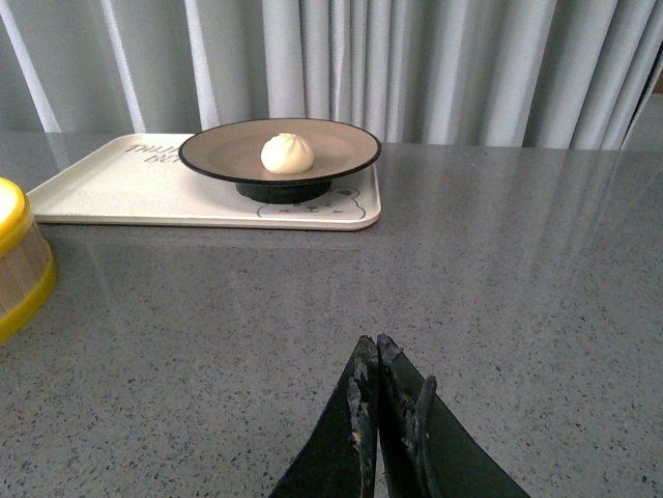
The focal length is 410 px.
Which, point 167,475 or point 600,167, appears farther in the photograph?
point 600,167

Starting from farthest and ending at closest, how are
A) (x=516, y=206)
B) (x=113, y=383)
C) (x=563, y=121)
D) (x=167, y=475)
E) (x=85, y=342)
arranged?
(x=563, y=121) > (x=516, y=206) > (x=85, y=342) > (x=113, y=383) > (x=167, y=475)

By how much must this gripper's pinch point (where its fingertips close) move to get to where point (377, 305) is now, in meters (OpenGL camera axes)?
(0.026, -0.016, -0.207)

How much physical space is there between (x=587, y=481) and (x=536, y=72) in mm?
558

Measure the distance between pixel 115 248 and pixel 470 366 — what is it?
1.043 ft

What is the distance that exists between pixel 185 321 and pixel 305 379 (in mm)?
102

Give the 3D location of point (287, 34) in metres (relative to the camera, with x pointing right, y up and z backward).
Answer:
(-0.063, 0.310, -0.580)

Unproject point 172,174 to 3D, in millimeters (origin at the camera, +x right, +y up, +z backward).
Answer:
(-204, 102, -527)

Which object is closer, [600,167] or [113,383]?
[113,383]

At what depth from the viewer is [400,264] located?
0.355m

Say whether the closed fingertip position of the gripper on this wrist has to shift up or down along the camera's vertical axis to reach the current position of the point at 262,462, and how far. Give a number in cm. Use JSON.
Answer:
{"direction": "down", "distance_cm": 8.0}

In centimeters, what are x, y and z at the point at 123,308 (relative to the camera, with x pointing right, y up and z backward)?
(-15.4, -4.0, -30.4)

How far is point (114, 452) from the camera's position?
0.680 ft

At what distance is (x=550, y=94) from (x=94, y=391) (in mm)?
674

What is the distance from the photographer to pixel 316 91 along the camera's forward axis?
0.622 meters

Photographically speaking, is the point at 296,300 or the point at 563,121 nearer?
the point at 296,300

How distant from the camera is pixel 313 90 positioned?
0.622m

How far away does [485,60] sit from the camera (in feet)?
1.990

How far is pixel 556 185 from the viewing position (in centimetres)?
50.9

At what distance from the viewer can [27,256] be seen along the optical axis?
29.2cm

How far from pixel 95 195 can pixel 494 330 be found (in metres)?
0.445

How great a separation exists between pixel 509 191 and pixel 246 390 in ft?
1.299

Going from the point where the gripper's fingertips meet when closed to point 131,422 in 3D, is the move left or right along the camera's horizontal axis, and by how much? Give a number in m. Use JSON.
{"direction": "left", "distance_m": 0.117}

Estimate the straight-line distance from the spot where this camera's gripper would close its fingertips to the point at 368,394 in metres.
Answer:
0.024

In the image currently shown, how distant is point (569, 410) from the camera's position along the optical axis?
0.753 ft

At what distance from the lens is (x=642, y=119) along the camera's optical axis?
610 millimetres

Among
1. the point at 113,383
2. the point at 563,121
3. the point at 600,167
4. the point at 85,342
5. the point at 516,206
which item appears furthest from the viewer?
the point at 563,121
